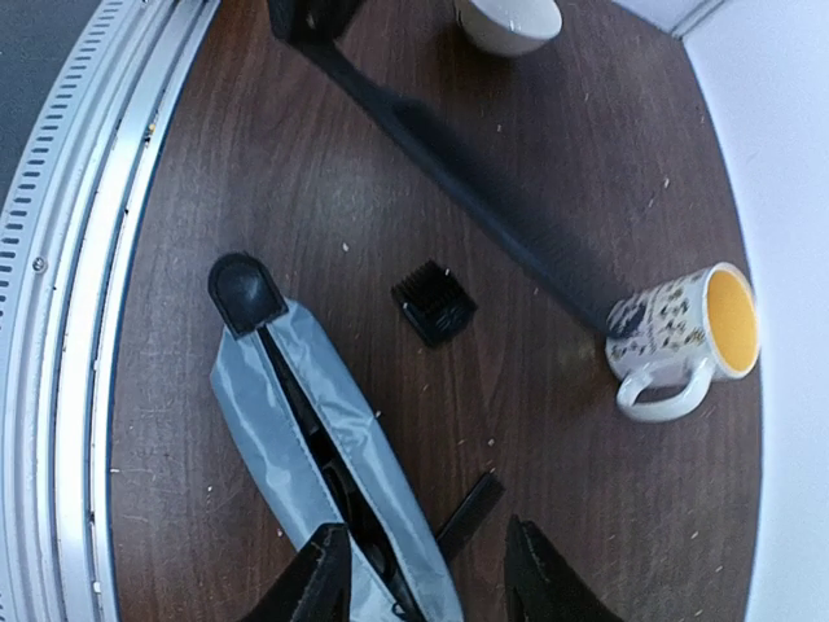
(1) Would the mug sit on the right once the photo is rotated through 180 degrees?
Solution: No
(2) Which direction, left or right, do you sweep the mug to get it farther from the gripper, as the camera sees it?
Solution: Right
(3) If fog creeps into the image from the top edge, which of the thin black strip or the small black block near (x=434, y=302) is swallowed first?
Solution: The small black block
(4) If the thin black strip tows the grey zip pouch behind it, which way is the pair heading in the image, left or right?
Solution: Right
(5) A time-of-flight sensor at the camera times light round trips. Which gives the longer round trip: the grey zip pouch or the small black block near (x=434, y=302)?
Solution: The small black block
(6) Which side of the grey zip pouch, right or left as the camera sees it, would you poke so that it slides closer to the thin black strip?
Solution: Left
